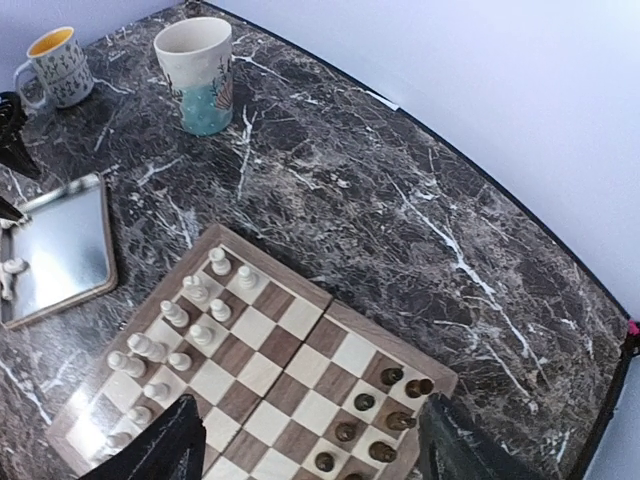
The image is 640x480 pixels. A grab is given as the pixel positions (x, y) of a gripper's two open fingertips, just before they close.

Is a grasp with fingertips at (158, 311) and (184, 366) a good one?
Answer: No

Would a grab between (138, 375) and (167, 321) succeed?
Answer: No

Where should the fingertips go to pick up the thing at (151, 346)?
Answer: [[139, 324], [162, 376]]

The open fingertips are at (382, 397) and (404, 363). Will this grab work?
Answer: Yes

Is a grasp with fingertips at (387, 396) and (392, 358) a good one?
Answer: Yes

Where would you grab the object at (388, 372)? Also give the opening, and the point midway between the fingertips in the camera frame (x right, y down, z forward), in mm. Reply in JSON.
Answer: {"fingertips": [[388, 393], [391, 361]], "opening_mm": 28, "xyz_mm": [68, 118, 277]}

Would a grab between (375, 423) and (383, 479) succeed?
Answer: Yes

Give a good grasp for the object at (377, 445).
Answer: [[368, 470], [386, 431]]

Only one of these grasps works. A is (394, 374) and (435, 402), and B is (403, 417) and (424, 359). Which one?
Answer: B

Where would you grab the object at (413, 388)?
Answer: [[410, 408], [420, 369]]

